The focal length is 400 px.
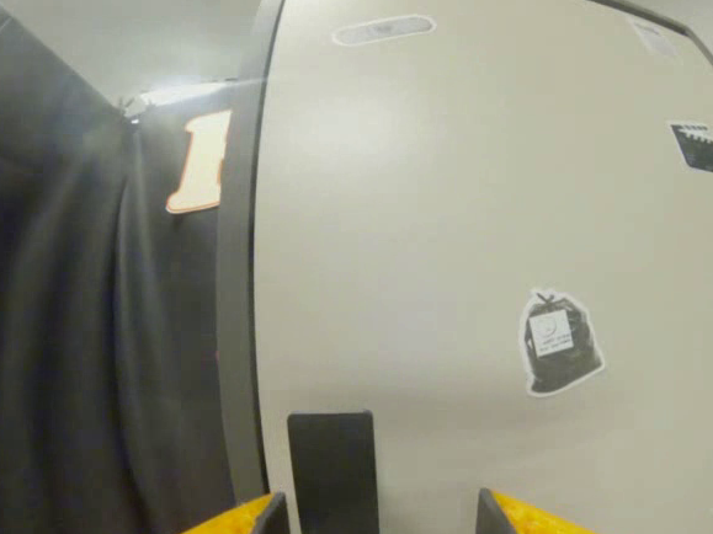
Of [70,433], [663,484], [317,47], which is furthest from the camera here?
[70,433]

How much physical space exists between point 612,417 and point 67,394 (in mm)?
894

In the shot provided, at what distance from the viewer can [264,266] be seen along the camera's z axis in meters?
0.164

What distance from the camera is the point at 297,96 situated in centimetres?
18.4

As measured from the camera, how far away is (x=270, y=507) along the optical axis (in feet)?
0.384

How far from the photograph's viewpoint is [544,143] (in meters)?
0.176

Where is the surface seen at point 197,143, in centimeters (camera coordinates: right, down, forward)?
(-36.8, -34.4, 85.5)

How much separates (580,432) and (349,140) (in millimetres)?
183

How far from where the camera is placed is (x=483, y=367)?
153mm

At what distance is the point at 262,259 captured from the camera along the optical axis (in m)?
0.165

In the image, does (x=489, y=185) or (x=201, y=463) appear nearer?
(x=489, y=185)

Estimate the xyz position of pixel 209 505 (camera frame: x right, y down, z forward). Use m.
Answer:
(-0.313, 0.530, 0.639)

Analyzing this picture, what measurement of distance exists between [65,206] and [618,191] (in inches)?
35.58

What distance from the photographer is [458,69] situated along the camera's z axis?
0.188 m

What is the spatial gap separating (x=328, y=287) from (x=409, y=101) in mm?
111

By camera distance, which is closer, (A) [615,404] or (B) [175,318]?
(A) [615,404]

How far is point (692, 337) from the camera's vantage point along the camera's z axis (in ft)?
0.489

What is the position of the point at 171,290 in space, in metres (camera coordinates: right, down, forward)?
(-0.378, 0.042, 0.768)

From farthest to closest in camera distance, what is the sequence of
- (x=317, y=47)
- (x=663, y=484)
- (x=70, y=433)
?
(x=70, y=433) → (x=317, y=47) → (x=663, y=484)

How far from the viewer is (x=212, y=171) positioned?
32.10 inches

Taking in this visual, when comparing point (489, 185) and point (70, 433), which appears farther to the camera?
point (70, 433)

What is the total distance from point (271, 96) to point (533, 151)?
13.0 cm

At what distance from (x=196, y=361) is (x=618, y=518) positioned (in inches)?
29.20
